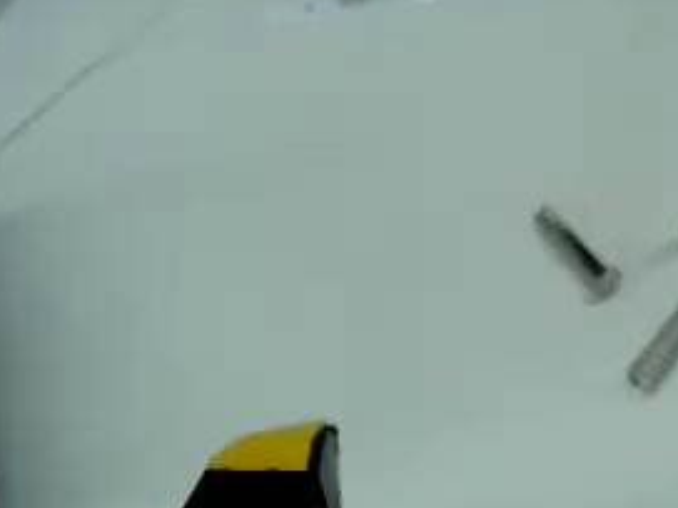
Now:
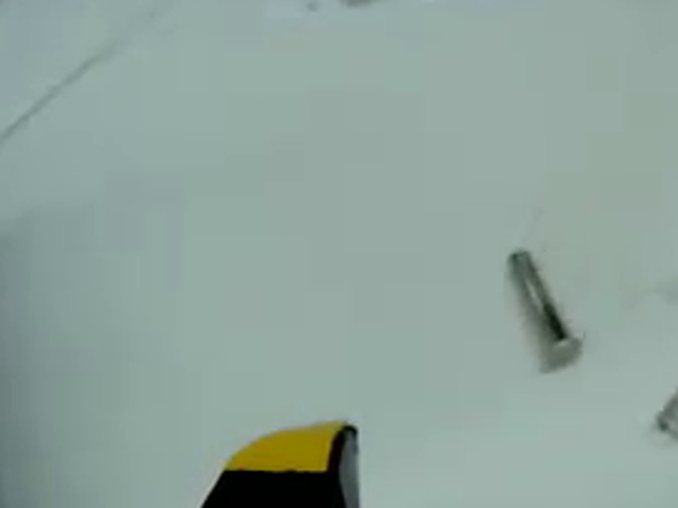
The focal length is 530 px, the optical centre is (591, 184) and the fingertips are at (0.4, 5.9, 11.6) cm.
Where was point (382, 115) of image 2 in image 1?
[378, 104]
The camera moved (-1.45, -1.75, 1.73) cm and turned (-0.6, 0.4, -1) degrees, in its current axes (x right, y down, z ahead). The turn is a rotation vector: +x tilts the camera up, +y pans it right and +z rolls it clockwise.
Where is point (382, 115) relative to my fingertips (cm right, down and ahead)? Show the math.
In image 1: (378, 104)
Lens distortion: too large to triangulate
Depth ≈ 32.3 cm
Right of the camera ≈ -13.6 cm
Down from the camera ≈ -4.5 cm
Offset = (right, down, depth) − fingertips = (-13.6, -4.5, 32.3) − (0.4, 5.9, 11.6) = (-14.0, -10.4, 20.7) cm
Is that point where the fingertips would close? no
